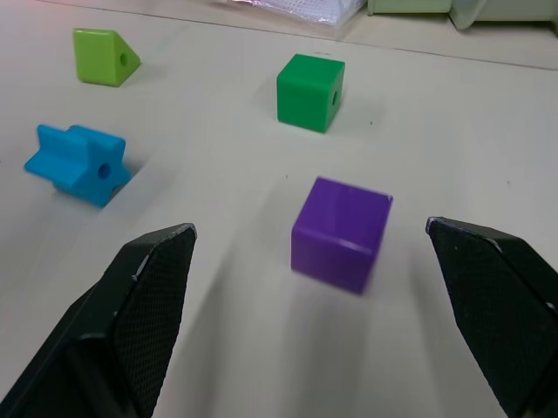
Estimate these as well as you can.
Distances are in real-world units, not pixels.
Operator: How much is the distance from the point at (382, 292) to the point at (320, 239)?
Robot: Somewhere around 0.034 m.
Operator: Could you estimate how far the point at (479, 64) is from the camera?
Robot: Approximately 0.230 m.
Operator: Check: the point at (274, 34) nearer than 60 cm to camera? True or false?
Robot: true
